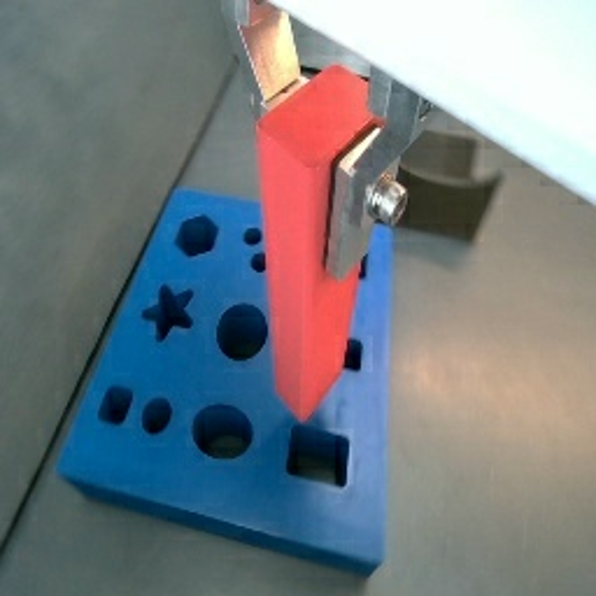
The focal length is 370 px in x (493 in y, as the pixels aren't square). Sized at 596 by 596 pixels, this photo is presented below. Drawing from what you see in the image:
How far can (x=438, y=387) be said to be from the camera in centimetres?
33.8

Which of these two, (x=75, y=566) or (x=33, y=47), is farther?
(x=33, y=47)

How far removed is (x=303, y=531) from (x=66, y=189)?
31.7 centimetres

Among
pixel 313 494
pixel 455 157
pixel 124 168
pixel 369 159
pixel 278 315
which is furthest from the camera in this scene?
pixel 455 157

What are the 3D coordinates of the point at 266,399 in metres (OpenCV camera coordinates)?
(-0.019, 0.056, 0.278)

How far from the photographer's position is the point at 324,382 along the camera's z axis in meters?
0.227

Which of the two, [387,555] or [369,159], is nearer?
[369,159]

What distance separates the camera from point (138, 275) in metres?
0.330

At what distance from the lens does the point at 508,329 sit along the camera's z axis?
368mm

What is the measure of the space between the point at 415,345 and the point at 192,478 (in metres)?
0.227

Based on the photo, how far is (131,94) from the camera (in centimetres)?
42.4

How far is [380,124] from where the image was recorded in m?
0.124

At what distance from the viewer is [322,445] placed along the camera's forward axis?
0.284 metres

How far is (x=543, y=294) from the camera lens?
38.8 cm

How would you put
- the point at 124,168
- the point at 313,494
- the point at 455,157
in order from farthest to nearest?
1. the point at 455,157
2. the point at 124,168
3. the point at 313,494

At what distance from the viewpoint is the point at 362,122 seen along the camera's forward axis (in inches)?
4.78

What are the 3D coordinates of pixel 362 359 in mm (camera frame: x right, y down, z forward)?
(57, 36, 294)

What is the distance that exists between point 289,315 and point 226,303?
0.153m

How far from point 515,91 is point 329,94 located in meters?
0.074

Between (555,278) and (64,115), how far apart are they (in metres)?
0.531

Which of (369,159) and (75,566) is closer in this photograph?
(369,159)

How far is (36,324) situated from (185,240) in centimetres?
14.1

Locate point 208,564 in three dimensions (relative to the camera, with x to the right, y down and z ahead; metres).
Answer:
(-0.062, 0.148, 0.270)
